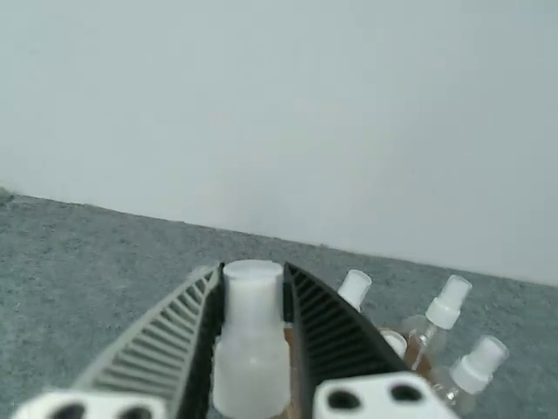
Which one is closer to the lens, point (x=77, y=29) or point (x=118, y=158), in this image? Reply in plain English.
Comparing point (x=77, y=29) with point (x=118, y=158), the nearer to the camera is point (x=77, y=29).
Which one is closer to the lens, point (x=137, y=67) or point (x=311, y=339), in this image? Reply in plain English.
Comparing point (x=137, y=67) with point (x=311, y=339), the nearer to the camera is point (x=311, y=339).
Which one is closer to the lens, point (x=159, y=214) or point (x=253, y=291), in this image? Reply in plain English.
Comparing point (x=159, y=214) with point (x=253, y=291), the nearer to the camera is point (x=253, y=291).
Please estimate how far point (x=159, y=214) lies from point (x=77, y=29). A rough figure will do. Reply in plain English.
Point (x=159, y=214) and point (x=77, y=29) sit about 0.21 m from each other.
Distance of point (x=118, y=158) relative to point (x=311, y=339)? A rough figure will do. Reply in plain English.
The direct distance between point (x=311, y=339) and point (x=118, y=158) works out to 0.41 m.
